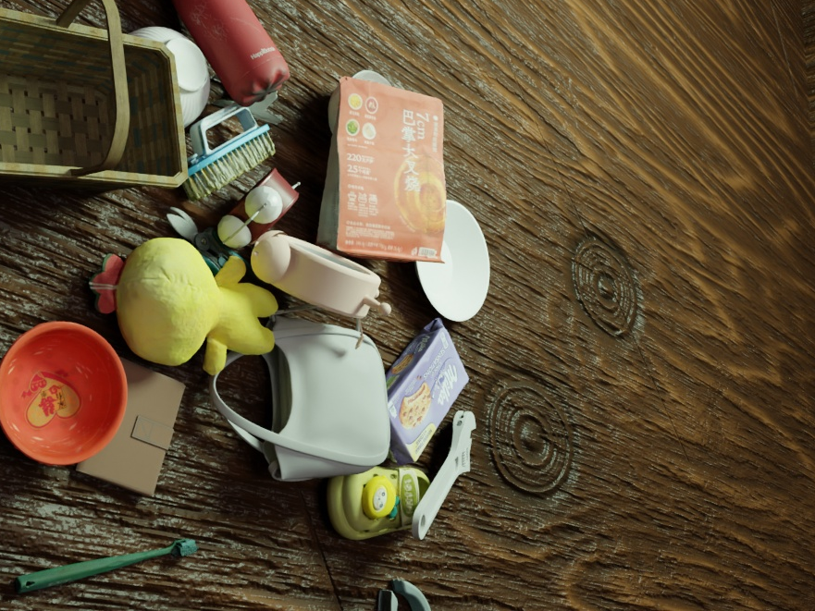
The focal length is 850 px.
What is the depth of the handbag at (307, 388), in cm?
97.6
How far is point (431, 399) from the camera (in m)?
1.095
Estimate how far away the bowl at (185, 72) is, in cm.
92.5
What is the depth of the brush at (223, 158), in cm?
95.7
